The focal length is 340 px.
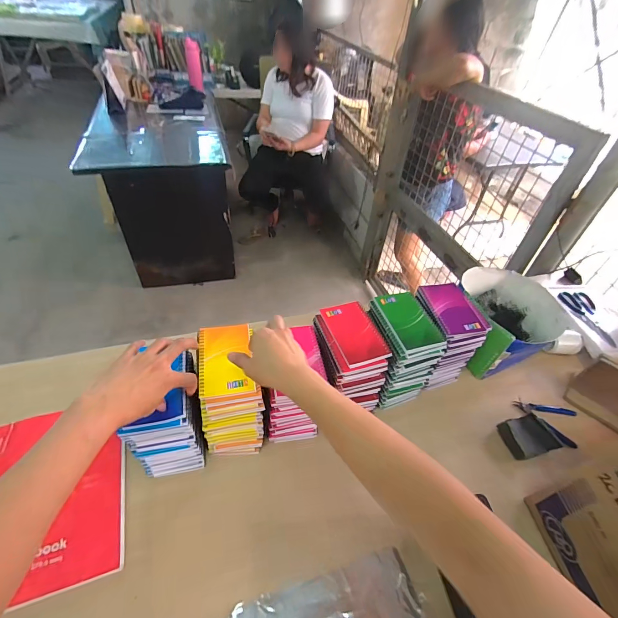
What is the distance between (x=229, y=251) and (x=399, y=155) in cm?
126.9

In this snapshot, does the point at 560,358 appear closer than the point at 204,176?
Yes

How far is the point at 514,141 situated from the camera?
1.247 m

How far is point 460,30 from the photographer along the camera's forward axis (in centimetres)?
150.9

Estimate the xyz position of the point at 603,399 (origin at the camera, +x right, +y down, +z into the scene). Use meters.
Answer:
(0.673, 0.205, 0.772)

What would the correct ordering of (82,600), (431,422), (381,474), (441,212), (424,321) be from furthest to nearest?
(441,212), (431,422), (424,321), (82,600), (381,474)

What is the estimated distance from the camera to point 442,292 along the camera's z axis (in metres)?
0.723

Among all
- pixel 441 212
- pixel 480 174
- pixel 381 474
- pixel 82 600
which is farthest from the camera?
pixel 441 212

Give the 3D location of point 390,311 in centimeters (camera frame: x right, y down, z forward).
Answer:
(15.9, 0.4, 66.0)

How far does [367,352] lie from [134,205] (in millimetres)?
1981

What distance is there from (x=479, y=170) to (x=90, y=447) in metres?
1.622

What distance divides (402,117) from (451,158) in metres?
0.417

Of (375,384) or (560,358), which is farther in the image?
(560,358)

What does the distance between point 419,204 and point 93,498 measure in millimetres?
1883

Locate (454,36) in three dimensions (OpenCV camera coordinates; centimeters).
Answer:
(65.7, -123.2, 153.0)

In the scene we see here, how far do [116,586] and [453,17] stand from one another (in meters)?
2.187

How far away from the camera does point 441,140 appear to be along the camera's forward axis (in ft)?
5.466

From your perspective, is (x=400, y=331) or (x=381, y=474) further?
(x=400, y=331)

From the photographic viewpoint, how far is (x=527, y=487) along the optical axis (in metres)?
0.635

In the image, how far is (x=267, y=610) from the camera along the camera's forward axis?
49.3 centimetres

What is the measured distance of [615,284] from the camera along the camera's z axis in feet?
3.530

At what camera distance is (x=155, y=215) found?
6.990 ft

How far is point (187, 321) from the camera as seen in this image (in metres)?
2.163
